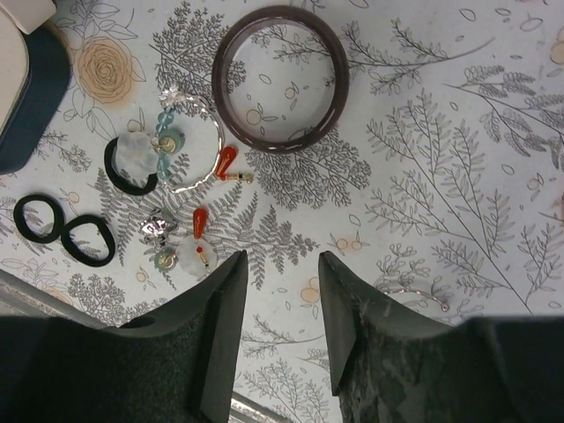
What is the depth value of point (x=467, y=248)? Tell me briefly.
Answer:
0.208 meters or so.
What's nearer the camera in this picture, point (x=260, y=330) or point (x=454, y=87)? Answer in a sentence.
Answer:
Point (x=454, y=87) is closer.
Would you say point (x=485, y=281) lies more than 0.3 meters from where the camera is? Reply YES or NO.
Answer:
NO
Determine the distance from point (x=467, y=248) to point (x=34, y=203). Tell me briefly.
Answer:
approx 0.298 meters
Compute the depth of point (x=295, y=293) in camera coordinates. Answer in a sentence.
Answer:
That's 0.236 meters.
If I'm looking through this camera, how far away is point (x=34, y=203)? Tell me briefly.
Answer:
Estimated at 0.249 meters.
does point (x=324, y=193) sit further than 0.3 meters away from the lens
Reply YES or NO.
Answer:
NO
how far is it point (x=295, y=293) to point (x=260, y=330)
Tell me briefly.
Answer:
approx 0.041 meters
